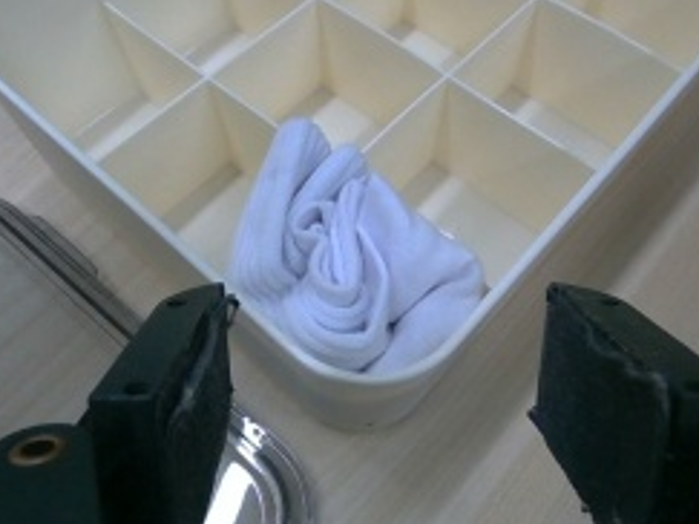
* **range to the spot at pixel column 291, row 315:** 167mm
* **the rolled white sock near column 346, row 246 distance from lens:** 172mm
* **range to the spot at pixel column 634, row 260:** 246mm
* **nearer to lens (the spot at pixel column 343, row 508 / the spot at pixel column 573, row 404):** the spot at pixel column 573, row 404
* **distance from camera to the spot at pixel column 289, row 488:** 202mm
* **viewer distance to the spot at pixel column 337, row 447:** 211mm
* **d(the rolled white sock near column 346, row 246, the spot at pixel column 289, row 488):** 87mm
* **the spot at pixel column 634, row 260 → the spot at pixel column 291, row 315 length:** 150mm
